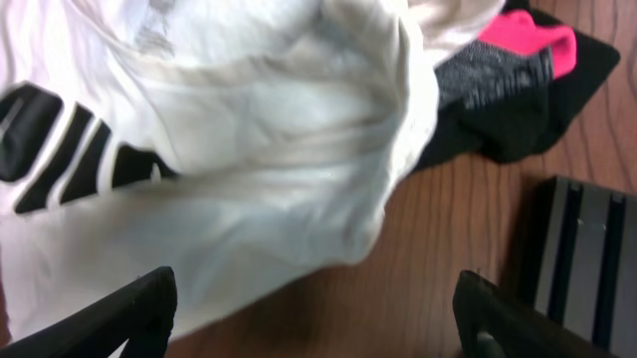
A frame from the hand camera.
<question>Is the white fabric @ column 275, row 95 within 3 centimeters of the gripper's line of approach?</question>
<answer>no</answer>
<question>How far does the TCP still need to travel forward to reach the level of the white fabric @ column 275, row 95? Give it in cm. Reply in plain English.</question>
<answer>Estimated 7.7 centimeters.</answer>
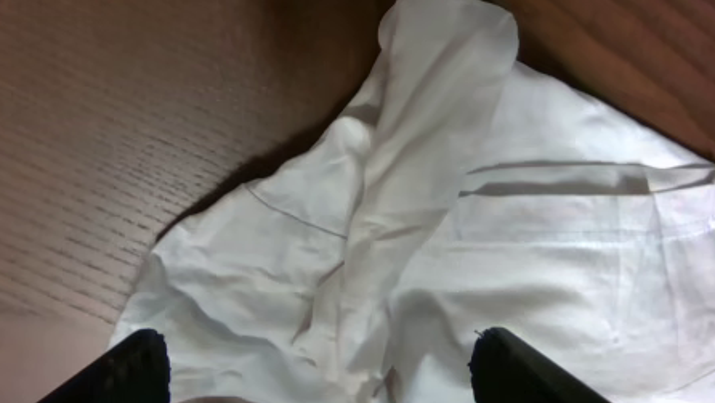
<question>How far does the TCP still need to travel forward to reach the level of the white cloth @ column 484, row 207? Give it in cm. Reply in plain English.</question>
<answer>Estimated 11.3 centimeters.</answer>
